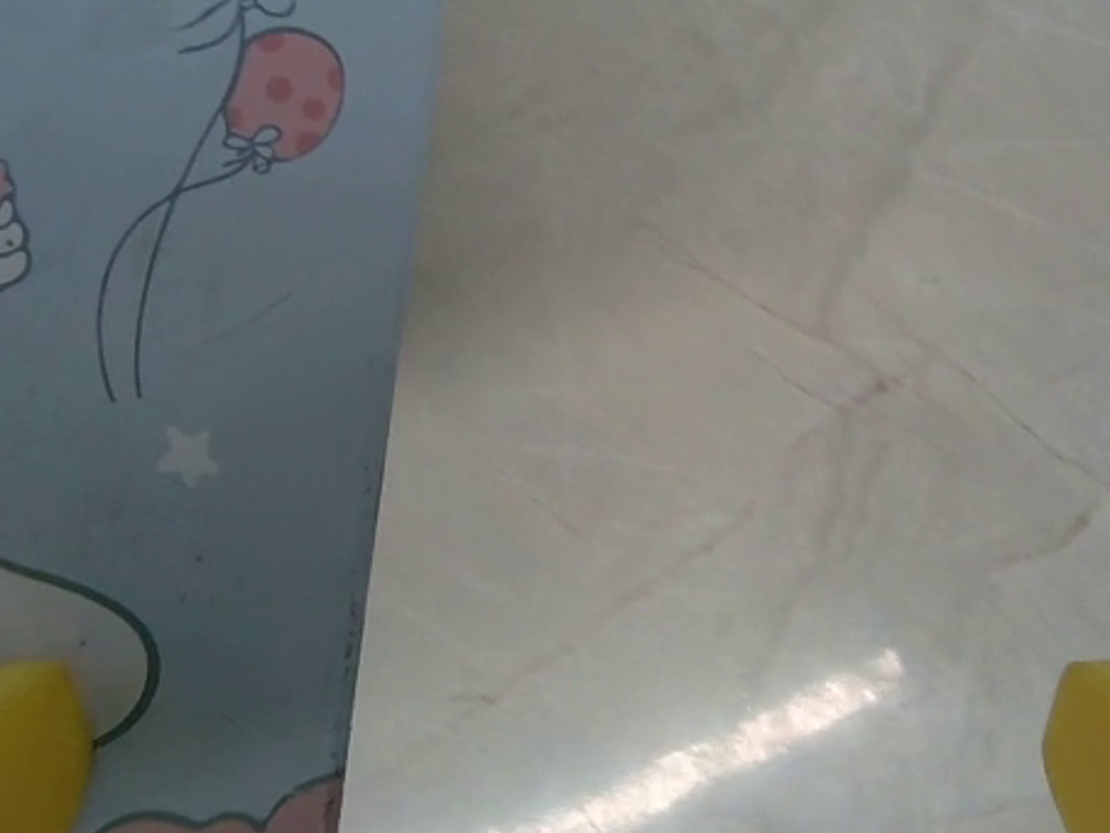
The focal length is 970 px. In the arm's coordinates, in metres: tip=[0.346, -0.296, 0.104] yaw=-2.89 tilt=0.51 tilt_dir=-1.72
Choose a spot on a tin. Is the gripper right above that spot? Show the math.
Tin: pixel (109, 251)
Going straight down, the gripper lands at: (463, 552)
Offset right in the picture ≈ -0.046 m
Offset up in the picture ≈ 0.047 m
Picture right, in the arm's axes = (cos(yaw), sin(yaw)) = (cos(-2.89), sin(-2.89)) = (-0.969, -0.249)
Picture up, in the arm's axes = (-sin(yaw), cos(yaw)) = (0.249, -0.969)
Move = offset right × picture right + offset up × picture up = -0.046 × (-0.969, -0.249) + 0.047 × (0.249, -0.969) = (0.056, -0.034) m
Goal = tip + move = (0.346, -0.296) + (0.056, -0.034) = (0.402, -0.330) m
Distance to move = √(0.056² + (-0.034)²) = 0.066 m
Lined up (within 0.02 m)? 0.066 ≥ 0.02, so no
